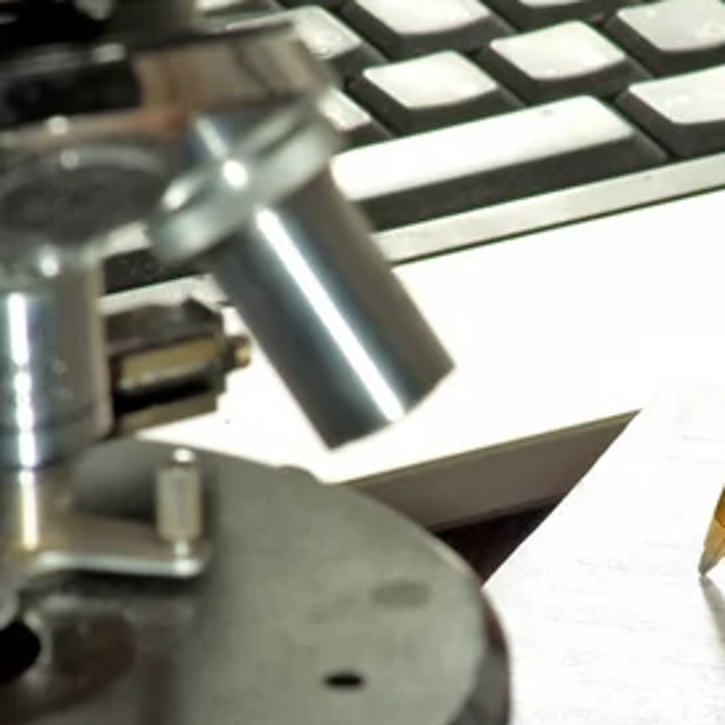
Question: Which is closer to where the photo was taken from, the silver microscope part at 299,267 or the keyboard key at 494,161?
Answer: the silver microscope part

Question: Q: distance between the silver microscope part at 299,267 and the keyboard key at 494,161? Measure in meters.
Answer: 0.292 m

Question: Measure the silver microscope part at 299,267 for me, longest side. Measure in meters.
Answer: 0.033 m

